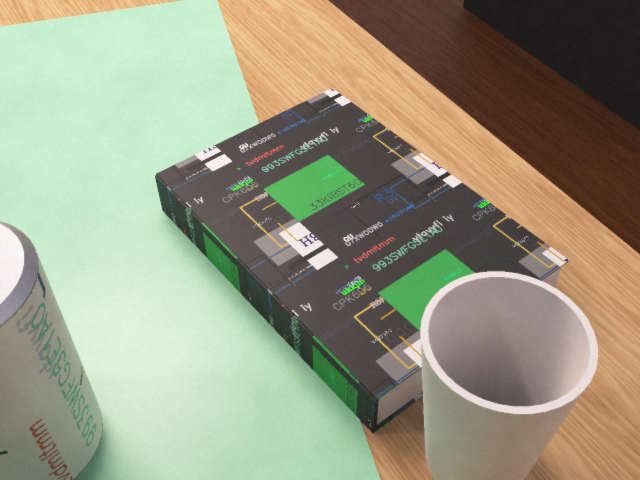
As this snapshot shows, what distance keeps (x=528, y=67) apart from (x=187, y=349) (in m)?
1.685

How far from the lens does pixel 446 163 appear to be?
1.677 feet

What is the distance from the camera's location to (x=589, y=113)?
5.875ft

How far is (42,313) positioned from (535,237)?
0.256 metres

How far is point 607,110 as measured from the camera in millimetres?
1798

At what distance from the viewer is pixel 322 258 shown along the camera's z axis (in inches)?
16.27

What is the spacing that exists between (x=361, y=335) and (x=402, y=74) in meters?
0.266

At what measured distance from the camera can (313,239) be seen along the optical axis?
0.423 metres

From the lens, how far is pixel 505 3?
6.418ft

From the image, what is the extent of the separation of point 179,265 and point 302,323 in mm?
102

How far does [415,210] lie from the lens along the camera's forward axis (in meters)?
0.437

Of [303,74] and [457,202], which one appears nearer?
[457,202]

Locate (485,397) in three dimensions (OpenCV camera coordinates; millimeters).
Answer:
(78, 74, 370)

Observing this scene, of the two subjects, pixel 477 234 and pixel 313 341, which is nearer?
pixel 313 341

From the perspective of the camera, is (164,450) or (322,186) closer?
(164,450)

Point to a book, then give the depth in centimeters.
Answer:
(344, 241), 42.2 centimeters

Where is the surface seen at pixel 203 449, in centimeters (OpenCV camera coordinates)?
(-5.5, 9.9, 37.1)

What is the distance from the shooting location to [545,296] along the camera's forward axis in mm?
317
